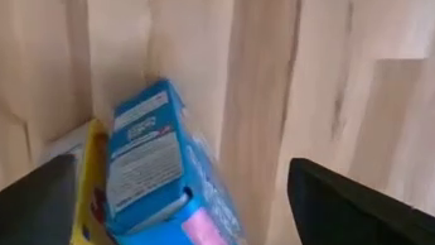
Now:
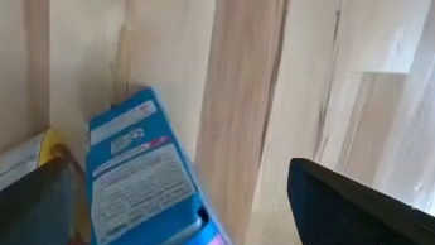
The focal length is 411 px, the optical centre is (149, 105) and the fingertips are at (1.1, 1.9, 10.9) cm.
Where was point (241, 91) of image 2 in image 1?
[260, 80]
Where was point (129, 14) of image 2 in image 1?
[156, 21]
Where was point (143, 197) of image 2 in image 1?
[145, 177]
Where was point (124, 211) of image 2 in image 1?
[130, 187]
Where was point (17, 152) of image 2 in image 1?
[67, 140]
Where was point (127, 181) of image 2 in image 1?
[136, 163]
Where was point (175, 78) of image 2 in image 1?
[200, 70]
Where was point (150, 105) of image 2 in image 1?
[164, 96]
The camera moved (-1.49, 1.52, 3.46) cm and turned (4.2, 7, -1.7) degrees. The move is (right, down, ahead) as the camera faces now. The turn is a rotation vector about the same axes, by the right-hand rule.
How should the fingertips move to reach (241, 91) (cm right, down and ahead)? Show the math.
Same point in image 1: (260, 80)
Lens distortion: small
Corrected for the turn = (260, 80) rotated by (-4.2, -7, 1.7) degrees = (208, 113)
Disparity in x = 208 - 241 = -33 px
Pixels from centre = 208 - 149 = 59 px
Depth = (focal length * move right - pixels from centre * move ahead) / disparity = (411 * (-1.49) - 59 * 3.46) / (-33) = (-612.39 - 204.14) / (-33) = -816.53 / (-33) = 24.7 cm
Right of the camera = (x - centre x) * depth / focal length = (241 - 149) * 24.7 / 411 = 5.5 cm
Down from the camera = (y - centre y) * depth / focal length = (91 - 105) * 24.7 / 411 = -0.8 cm
Offset = (right, down, depth) - fingertips = (5.5, -0.8, 24.7) - (1.1, 1.9, 10.9) = (4.4, -2.7, 13.8) cm
Between the fingers? no
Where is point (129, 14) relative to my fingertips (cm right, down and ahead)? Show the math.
Same point in image 1: (156, 21)
Lens distortion: small
Corrected for the turn = (156, 21) rotated by (-4.2, -7, 1.7) degrees = (108, 51)
Disparity in y = 51 - 14 = 37 px
Pixels from centre = 51 - 105 = -54 px
Depth = (focal length * move down - pixels from centre * move ahead) / disparity = (411 * 1.52 - (-54) * 3.46) / 37 = (624.72 - (-186.84)) / 37 = 811.56 / 37 = 21.9 cm
Right of the camera = (x - centre x) * depth / focal length = (129 - 149) * 21.9 / 411 = -1.1 cm
Down from the camera = (y - centre y) * depth / focal length = (14 - 105) * 21.9 / 411 = -4.8 cm
Offset = (right, down, depth) - fingertips = (-1.1, -4.8, 21.9) - (1.1, 1.9, 10.9) = (-2.2, -6.7, 11.0) cm
Between the fingers? no
